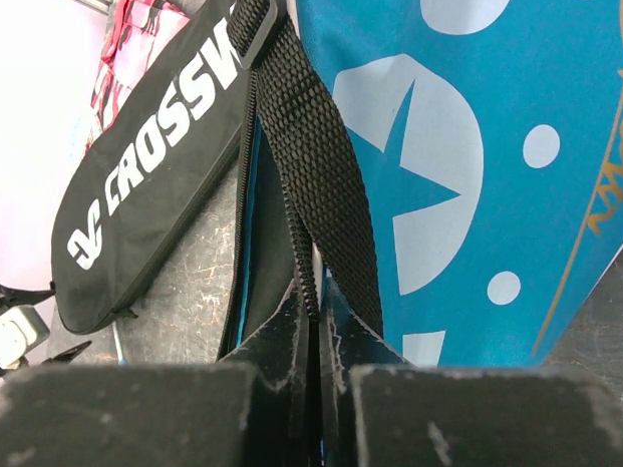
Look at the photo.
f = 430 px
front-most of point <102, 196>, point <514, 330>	Point <514, 330>.
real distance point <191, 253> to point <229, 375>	47.4 cm.
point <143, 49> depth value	54.1 cm.
